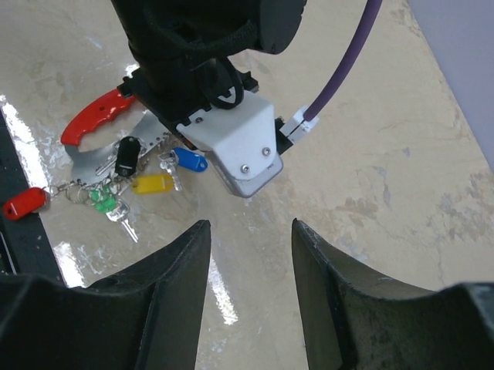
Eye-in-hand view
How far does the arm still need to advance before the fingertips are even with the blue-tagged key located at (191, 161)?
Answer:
7.4 inches
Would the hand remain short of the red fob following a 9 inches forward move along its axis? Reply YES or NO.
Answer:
NO
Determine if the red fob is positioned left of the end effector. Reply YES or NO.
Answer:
YES
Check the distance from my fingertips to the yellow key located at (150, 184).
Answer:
9.6 inches
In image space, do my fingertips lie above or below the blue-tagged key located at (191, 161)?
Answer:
below
